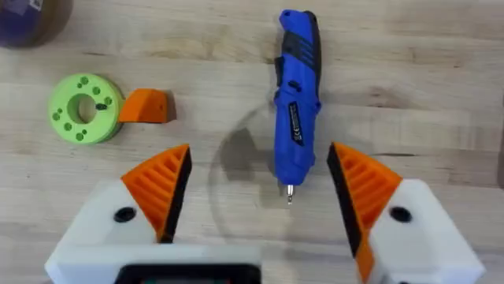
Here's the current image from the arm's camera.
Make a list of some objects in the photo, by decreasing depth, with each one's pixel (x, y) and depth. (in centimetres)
1. green plastic ring: [64, 117]; 35.4 cm
2. blue electric screwdriver: [298, 67]; 32.7 cm
3. dark blue round container: [22, 22]; 32.3 cm
4. orange plastic part: [144, 105]; 30.0 cm

